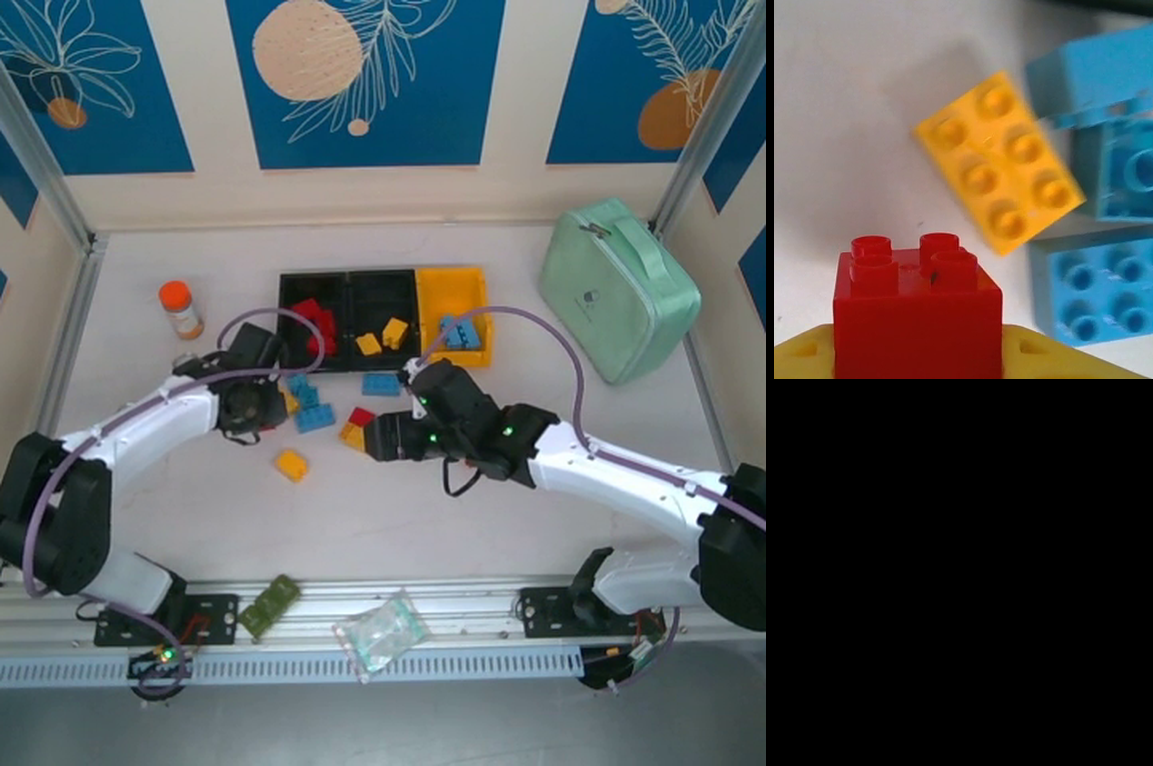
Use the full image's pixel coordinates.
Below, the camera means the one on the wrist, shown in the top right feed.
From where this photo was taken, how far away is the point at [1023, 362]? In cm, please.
Its depth is about 7.6 cm.
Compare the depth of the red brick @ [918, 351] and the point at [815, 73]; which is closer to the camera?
The red brick @ [918, 351], by the look of it.
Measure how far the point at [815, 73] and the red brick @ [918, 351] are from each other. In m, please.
Just about 0.098 m.
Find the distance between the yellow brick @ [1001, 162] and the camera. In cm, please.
Somewhere near 13.2 cm.
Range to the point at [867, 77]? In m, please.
About 0.140 m.
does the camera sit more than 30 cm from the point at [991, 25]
No
